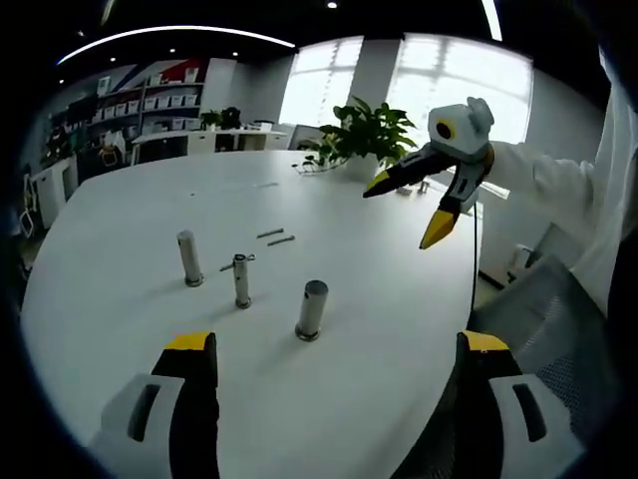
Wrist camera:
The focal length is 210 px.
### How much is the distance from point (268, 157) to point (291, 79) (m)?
Straight line: 3.821 meters.

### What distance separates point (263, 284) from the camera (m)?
The depth is 0.248 meters.

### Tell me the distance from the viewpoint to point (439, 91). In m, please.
Around 1.769 meters.

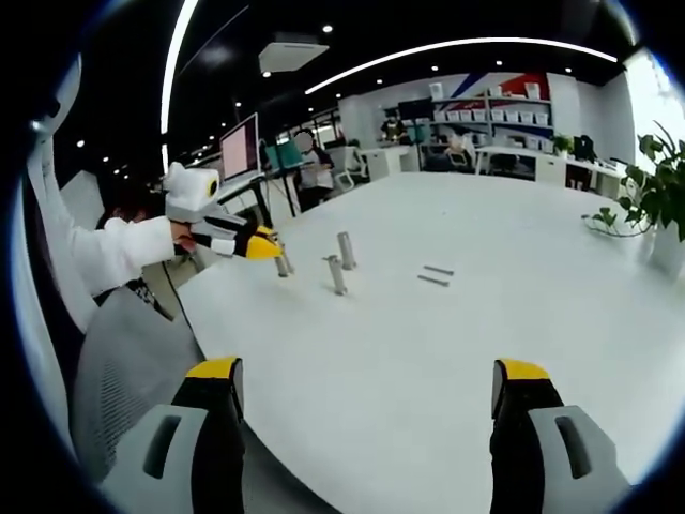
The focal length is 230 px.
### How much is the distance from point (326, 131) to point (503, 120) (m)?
Straight line: 4.483 meters.

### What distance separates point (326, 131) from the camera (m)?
The depth is 5.439 meters.

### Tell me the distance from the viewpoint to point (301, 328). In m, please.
Around 0.296 meters.

